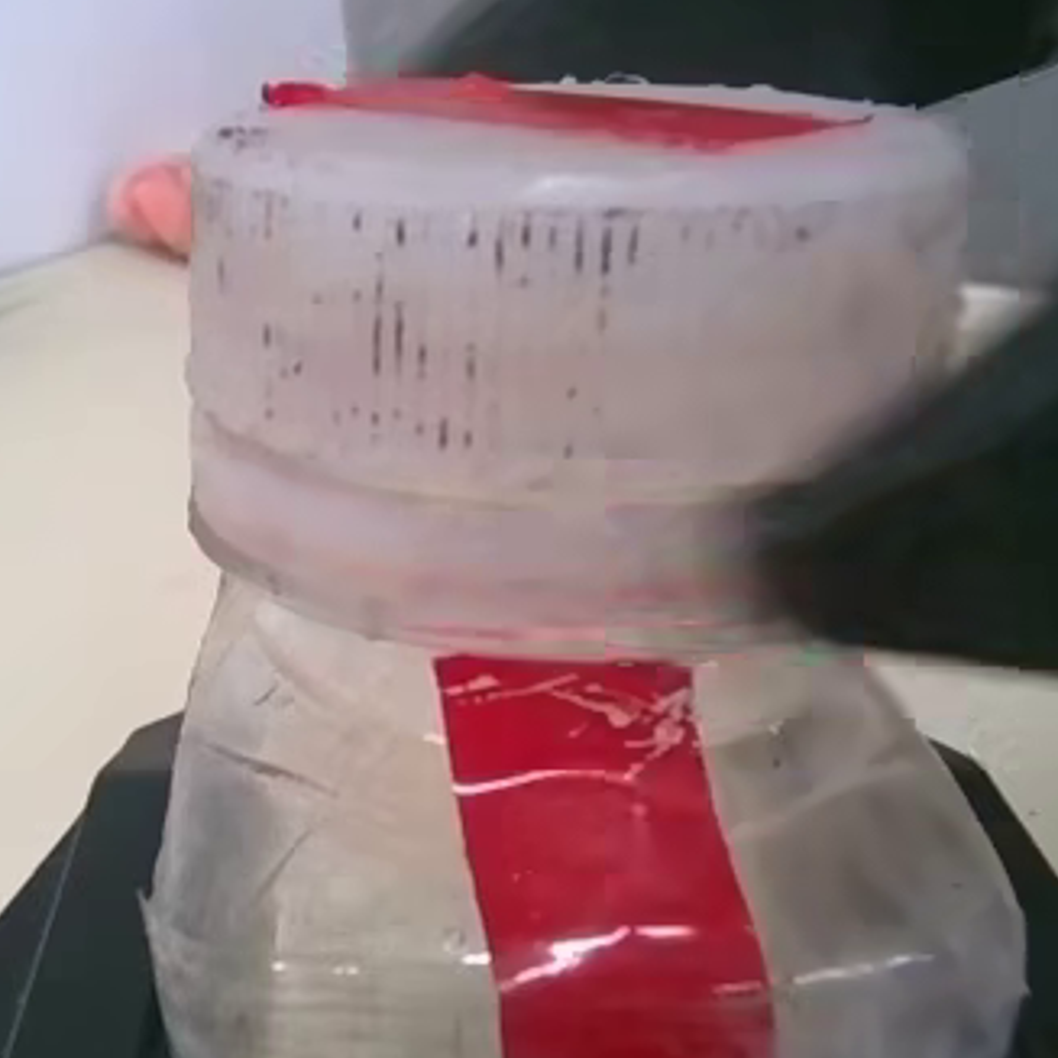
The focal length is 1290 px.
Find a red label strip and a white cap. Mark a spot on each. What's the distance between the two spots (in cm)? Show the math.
Red label strip: at (609, 897), depth ≈ 5.7 cm
White cap: at (503, 363), depth ≈ 5.7 cm
Gap across the image ≈ 2.4 cm
Depth gap = 5.7 - 5.7 = 0.0 cm
Distance = √(gap across the image² + depth gap²) = √(2.4² + 0.0²) = 2.4 cm
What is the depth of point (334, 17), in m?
0.802
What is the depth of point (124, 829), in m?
0.073
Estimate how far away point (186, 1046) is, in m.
0.061
